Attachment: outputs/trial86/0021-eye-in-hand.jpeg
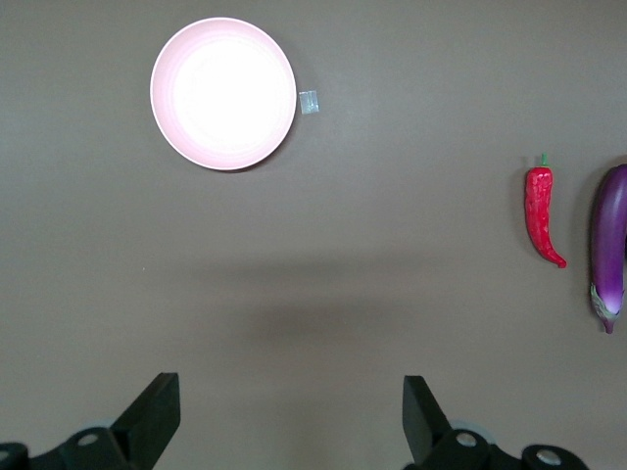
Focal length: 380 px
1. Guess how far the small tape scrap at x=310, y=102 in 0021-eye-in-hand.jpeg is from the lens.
~0.537 m
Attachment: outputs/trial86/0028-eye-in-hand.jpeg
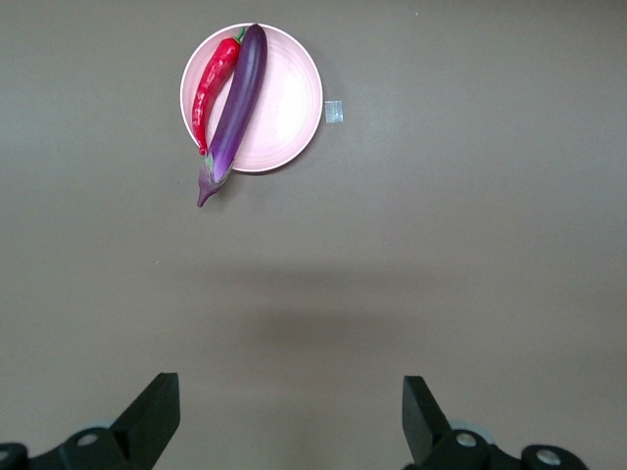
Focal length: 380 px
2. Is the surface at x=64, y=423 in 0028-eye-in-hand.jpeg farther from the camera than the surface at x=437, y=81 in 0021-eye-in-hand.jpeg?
yes
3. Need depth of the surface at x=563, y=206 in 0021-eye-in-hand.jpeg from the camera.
~0.559 m
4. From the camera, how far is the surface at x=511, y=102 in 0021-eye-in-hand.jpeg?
~0.535 m
